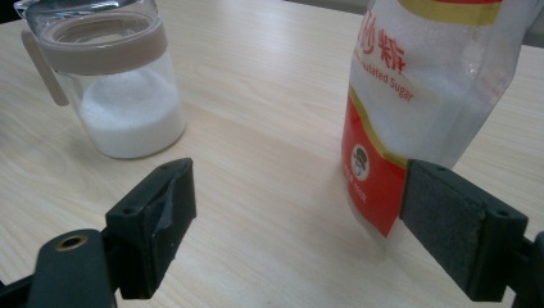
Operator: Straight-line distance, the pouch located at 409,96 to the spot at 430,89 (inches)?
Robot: 0.4 inches or so.
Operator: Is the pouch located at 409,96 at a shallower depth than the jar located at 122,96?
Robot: Yes
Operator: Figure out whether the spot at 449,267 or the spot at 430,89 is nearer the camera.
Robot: The spot at 449,267.
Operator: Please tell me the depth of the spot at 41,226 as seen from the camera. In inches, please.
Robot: About 7.1 inches.
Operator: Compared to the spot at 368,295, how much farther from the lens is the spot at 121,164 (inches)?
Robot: The spot at 121,164 is farther by 2.9 inches.
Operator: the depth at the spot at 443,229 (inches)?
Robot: It's roughly 3.1 inches from the lens.
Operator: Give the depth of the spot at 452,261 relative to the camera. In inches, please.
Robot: Depth: 3.0 inches.
